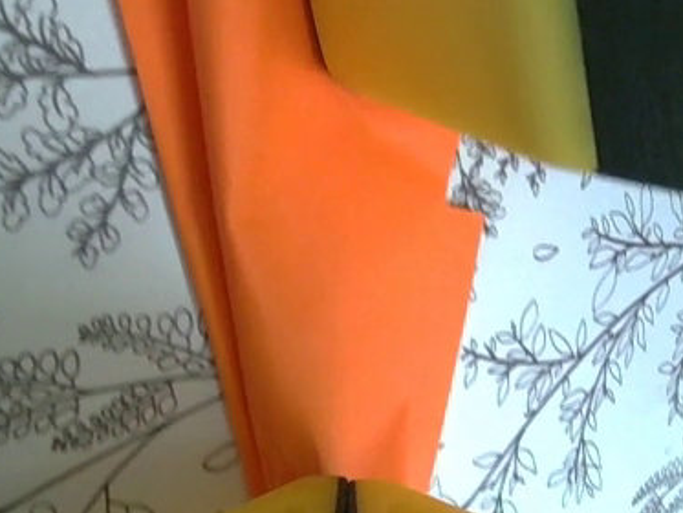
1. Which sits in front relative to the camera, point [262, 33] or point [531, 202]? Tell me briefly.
Looks like point [262, 33].
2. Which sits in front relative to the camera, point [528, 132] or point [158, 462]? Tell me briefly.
Looks like point [528, 132].
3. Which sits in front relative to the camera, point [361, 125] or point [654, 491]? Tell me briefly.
Looks like point [361, 125].
